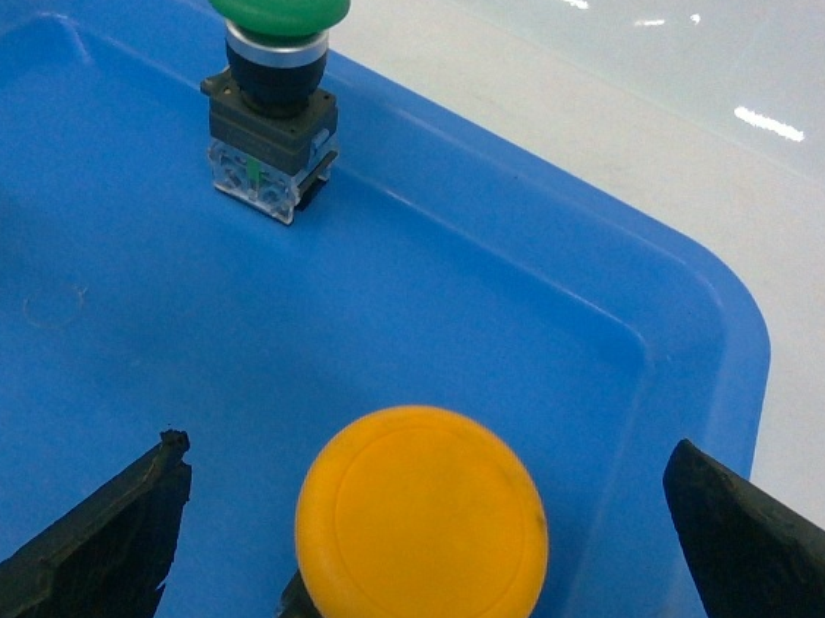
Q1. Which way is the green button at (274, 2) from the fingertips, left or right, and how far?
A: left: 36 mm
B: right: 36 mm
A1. A: left: 36 mm

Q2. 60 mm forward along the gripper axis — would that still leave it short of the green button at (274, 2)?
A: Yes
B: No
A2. A: Yes

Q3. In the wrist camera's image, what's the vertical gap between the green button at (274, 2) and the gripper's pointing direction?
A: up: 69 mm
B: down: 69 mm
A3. A: up: 69 mm

